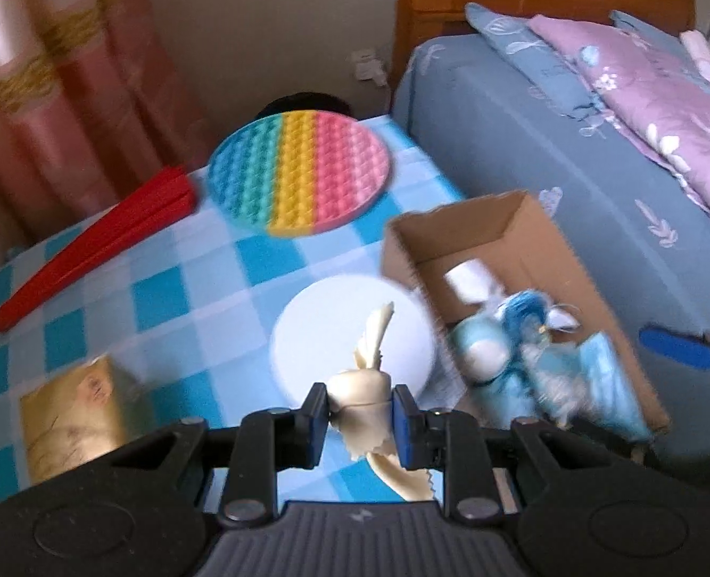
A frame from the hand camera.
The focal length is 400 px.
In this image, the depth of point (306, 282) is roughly 34.1 centimetres.
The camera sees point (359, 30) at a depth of 98.5 centimetres.
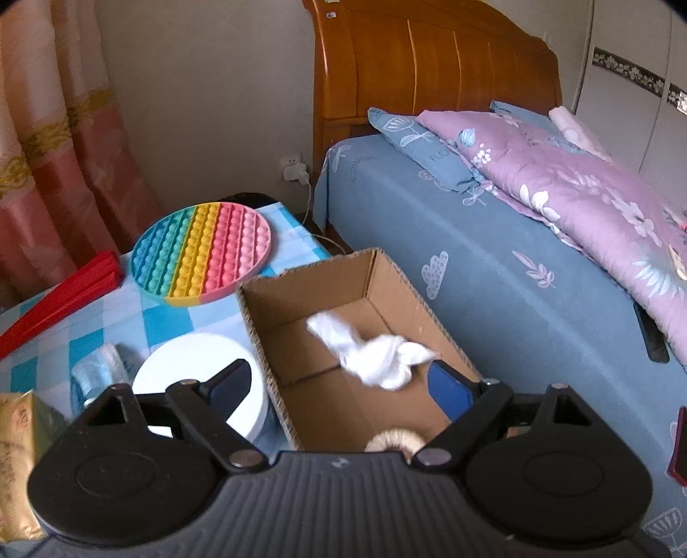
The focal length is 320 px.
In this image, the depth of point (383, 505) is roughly 4.6 centimetres.
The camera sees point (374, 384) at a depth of 25.3 centimetres.
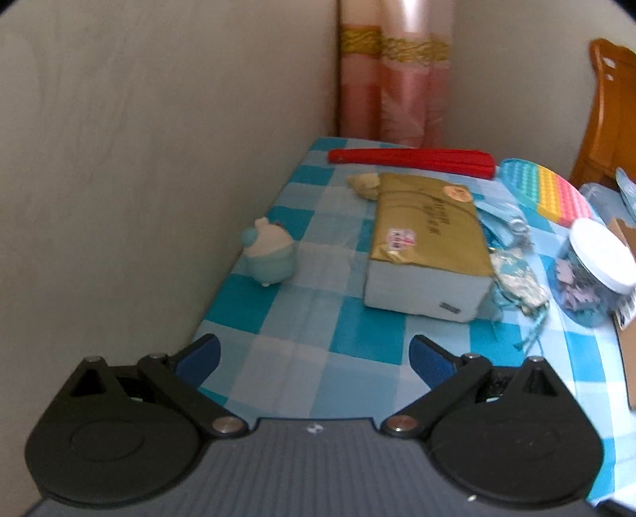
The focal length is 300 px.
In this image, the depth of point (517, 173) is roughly 40.6 centimetres.
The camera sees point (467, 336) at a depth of 21.6 centimetres.
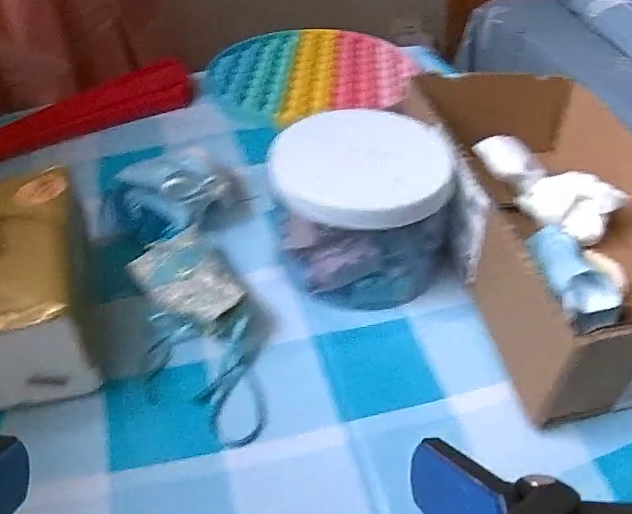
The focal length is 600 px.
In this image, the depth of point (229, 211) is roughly 39.5 centimetres.
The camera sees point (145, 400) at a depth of 28.2 centimetres.
